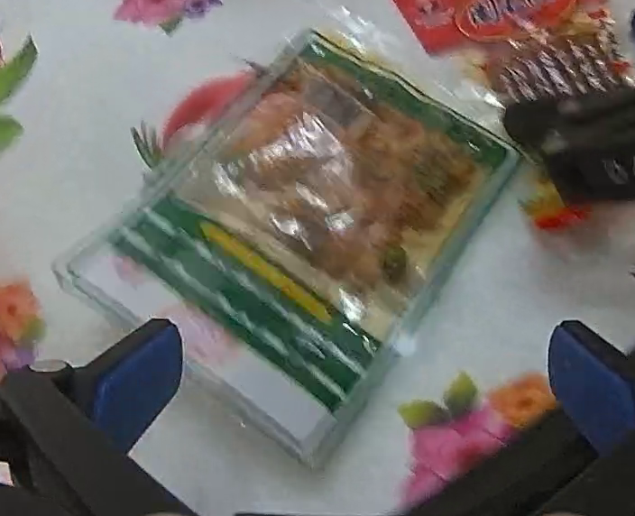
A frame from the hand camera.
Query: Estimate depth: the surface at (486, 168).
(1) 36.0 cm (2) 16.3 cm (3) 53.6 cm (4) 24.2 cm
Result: 4
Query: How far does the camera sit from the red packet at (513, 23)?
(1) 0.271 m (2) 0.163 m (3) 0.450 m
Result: 1
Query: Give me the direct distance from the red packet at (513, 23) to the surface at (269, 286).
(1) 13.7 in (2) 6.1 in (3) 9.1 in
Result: 2
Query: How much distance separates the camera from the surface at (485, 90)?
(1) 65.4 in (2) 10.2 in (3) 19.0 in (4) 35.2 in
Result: 2
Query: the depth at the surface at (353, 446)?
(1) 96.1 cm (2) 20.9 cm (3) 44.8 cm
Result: 2
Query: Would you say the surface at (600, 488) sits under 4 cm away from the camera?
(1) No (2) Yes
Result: 1
